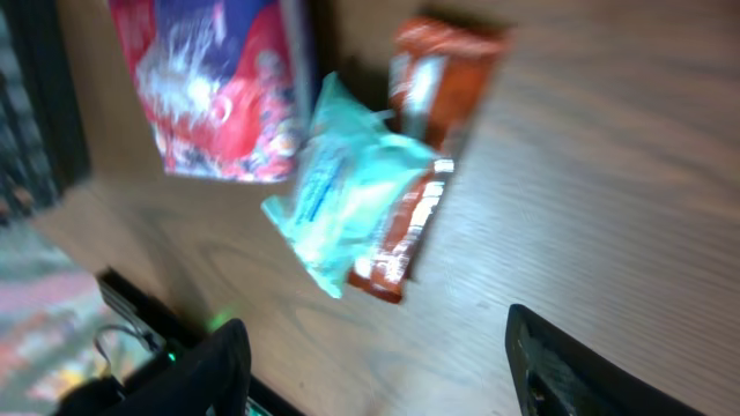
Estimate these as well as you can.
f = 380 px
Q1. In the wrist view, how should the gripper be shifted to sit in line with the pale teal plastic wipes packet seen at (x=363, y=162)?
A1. To aim the arm at the pale teal plastic wipes packet seen at (x=363, y=162), jog it 2 millimetres to the left and 12 millimetres up.

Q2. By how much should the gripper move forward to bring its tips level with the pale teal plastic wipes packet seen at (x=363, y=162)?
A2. For the fingertips to be even with the pale teal plastic wipes packet seen at (x=363, y=162), the arm must advance 113 millimetres.

